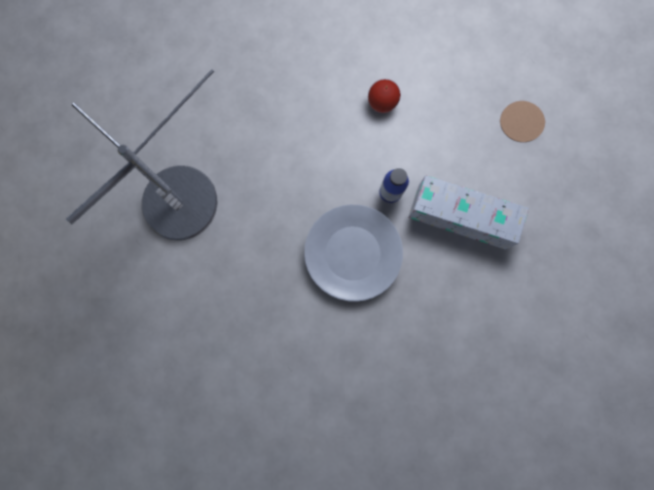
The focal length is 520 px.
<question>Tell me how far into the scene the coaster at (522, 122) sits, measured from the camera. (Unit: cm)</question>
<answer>Around 108.4 cm.</answer>
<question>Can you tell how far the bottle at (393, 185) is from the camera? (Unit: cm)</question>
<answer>Around 96.7 cm.</answer>
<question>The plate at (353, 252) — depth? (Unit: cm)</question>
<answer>Around 103.4 cm.</answer>
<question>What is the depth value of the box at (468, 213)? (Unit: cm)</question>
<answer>Around 98.4 cm.</answer>
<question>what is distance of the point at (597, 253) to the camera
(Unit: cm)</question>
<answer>Around 104.6 cm.</answer>
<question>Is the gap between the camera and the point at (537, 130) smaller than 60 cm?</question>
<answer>No.</answer>
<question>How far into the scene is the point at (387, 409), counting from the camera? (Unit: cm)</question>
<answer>Around 99.0 cm.</answer>
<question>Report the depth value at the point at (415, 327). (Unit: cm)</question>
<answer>Around 101.6 cm.</answer>
